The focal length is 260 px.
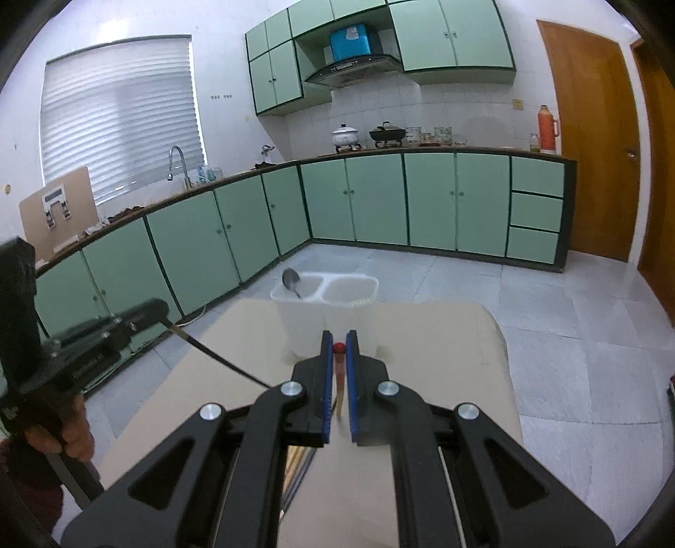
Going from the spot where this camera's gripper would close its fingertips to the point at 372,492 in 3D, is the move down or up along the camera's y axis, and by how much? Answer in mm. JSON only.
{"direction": "down", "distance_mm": 194}

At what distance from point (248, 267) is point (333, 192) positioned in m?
0.891

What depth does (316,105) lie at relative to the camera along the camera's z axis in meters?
2.234

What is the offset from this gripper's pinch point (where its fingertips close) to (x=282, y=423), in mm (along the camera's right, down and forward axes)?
(-17, 4, -67)

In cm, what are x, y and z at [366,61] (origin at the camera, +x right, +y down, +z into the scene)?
(20.1, -155.9, 139.8)

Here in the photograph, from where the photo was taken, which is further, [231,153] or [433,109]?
[231,153]

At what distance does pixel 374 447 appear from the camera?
25.4 centimetres

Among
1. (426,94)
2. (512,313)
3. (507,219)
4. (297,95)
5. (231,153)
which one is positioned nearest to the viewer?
(512,313)

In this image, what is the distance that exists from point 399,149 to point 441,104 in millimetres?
692

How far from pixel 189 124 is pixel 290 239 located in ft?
4.545

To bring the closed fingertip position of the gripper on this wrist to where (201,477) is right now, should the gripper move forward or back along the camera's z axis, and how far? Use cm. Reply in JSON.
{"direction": "back", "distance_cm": 9.0}

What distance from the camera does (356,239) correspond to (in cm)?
213.5

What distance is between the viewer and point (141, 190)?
1445mm

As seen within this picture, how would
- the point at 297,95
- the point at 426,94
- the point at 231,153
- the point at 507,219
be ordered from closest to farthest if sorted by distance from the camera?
the point at 507,219 → the point at 426,94 → the point at 297,95 → the point at 231,153

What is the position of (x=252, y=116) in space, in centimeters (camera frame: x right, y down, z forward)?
(-86.4, -159.6, 212.5)

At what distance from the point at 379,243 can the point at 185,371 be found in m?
1.801

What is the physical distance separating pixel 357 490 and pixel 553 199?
174.0cm

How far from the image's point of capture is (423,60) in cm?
121.2

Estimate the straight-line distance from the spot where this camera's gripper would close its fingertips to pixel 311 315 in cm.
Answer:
23.0

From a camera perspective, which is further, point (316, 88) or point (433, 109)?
point (316, 88)

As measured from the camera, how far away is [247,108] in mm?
2051

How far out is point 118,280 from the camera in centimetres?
103.9

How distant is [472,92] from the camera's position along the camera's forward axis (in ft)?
4.774

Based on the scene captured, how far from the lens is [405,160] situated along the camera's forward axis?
1.589 meters

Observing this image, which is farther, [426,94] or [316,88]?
[316,88]

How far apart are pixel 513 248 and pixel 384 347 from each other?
1.531 m

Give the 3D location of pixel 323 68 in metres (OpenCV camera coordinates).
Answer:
(-0.118, -1.651, 1.565)
